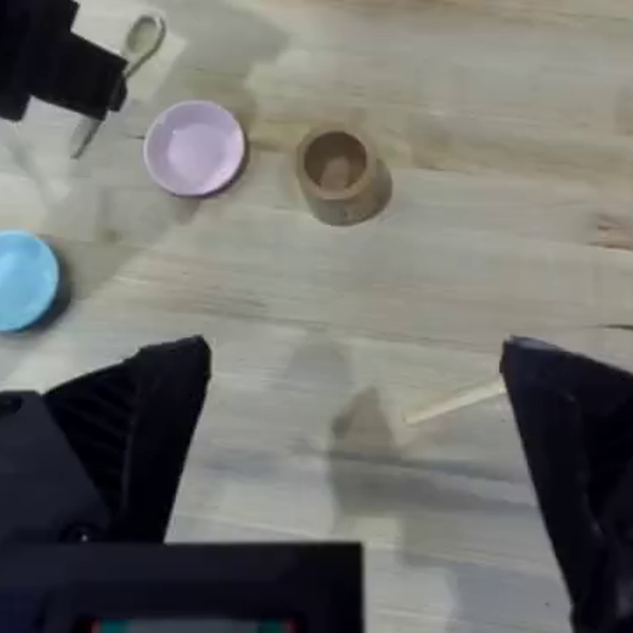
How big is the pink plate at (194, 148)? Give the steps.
Actual size ≈ 7.7 cm
Edges: (159, 184), (229, 114)
Size in the image = √((229 - 159)² + (184 - 114)²) = 99 px
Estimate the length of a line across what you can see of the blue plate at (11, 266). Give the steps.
Actual size ≈ 7.8 cm
Edges: (8, 231), (8, 331)
Size in the image = 331 - 231 = 100 px
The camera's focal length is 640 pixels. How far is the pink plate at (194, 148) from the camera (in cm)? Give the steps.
Depth = focal length × actual size / size in the image = 640 × 7.7 / 99 = 49.8 cm
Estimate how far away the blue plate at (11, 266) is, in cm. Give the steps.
Depth = focal length × actual size / size in the image = 640 × 7.8 / 100 = 49.9 cm
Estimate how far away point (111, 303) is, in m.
0.49
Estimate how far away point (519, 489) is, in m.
0.45
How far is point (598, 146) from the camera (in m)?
0.49
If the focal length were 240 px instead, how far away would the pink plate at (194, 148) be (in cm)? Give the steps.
Depth = focal length × actual size / size in the image = 240 × 7.7 / 99 = 18.7 cm
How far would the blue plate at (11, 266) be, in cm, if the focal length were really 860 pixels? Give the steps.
Depth = focal length × actual size / size in the image = 860 × 7.8 / 100 = 67.1 cm
